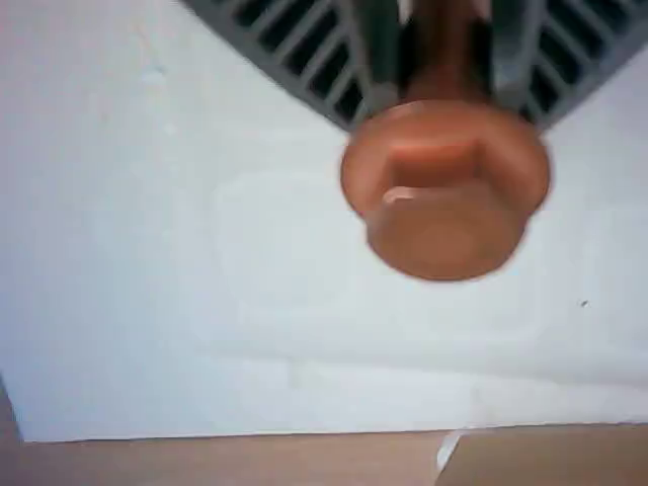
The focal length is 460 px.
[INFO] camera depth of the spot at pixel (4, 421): 25 centimeters.
